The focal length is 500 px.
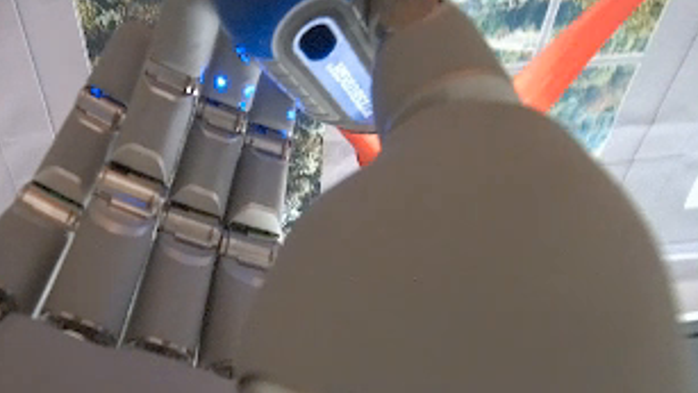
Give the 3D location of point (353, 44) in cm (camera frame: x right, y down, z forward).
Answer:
(0.0, -2.9, 11.0)

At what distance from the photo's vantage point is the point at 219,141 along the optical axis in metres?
0.12

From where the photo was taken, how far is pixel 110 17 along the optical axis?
423 millimetres

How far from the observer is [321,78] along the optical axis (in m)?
0.12

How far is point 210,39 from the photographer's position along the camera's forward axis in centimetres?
12.0

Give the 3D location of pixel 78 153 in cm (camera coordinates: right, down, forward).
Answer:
(-5.9, -0.9, 10.2)

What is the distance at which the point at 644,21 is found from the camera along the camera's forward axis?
0.60m

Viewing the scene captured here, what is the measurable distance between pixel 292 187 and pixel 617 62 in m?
0.36

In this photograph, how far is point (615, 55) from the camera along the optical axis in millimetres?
611

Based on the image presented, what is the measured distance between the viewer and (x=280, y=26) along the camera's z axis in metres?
0.10

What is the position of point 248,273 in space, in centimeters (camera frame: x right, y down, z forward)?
(-2.4, 1.7, 11.7)

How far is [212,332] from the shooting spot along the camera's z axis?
10.7cm

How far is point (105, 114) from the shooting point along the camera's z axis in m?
0.11
